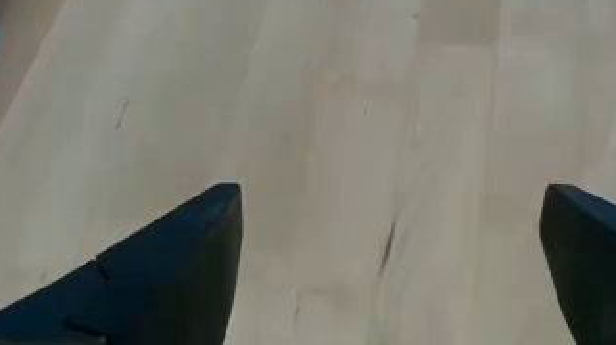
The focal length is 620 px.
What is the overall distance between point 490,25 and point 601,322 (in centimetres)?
29.3

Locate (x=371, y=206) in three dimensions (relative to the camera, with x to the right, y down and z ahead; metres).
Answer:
(0.032, 0.016, 0.316)

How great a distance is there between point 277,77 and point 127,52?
10.0 centimetres

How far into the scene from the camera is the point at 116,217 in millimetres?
337

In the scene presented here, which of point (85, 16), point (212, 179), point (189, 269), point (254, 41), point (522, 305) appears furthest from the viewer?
point (85, 16)

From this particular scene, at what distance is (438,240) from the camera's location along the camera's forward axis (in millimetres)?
302

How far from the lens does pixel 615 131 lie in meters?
0.311

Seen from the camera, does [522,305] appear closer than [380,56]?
Yes

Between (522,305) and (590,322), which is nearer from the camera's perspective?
(590,322)

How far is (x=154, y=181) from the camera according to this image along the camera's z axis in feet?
1.123

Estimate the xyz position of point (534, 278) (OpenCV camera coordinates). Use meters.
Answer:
(0.105, 0.049, 0.287)

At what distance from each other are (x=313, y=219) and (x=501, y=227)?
3.64 inches

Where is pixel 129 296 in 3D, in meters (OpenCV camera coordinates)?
(-0.019, 0.013, 0.070)

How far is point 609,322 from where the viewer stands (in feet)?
0.279

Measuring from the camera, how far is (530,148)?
0.315 meters

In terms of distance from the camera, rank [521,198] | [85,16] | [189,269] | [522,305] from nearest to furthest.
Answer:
[189,269] → [522,305] → [521,198] → [85,16]

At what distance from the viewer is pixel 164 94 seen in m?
0.367

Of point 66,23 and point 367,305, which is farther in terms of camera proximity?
point 66,23

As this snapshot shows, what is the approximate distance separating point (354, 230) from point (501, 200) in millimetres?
75

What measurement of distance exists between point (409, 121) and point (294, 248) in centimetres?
9.1

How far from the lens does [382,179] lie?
1.054 feet

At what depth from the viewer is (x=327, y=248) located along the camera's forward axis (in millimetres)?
310

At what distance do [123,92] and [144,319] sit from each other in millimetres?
322
